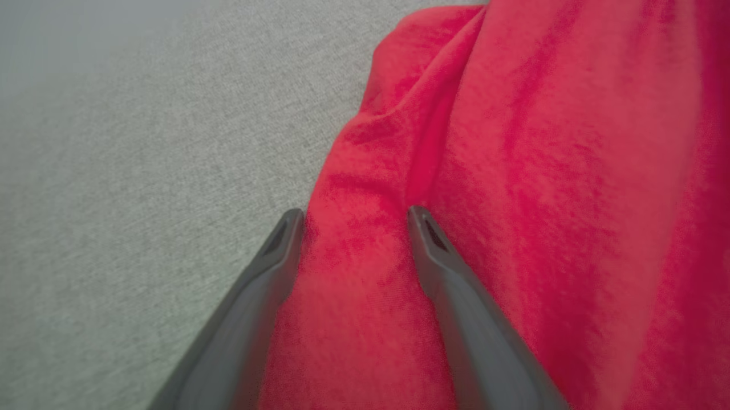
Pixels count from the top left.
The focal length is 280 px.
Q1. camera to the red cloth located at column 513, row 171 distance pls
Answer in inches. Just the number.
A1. 3.6

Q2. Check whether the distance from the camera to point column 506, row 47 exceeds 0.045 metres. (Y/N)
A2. Y

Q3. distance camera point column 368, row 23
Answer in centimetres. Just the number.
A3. 14.9

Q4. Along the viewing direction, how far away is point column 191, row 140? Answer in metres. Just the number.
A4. 0.128

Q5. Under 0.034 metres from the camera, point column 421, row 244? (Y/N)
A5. N

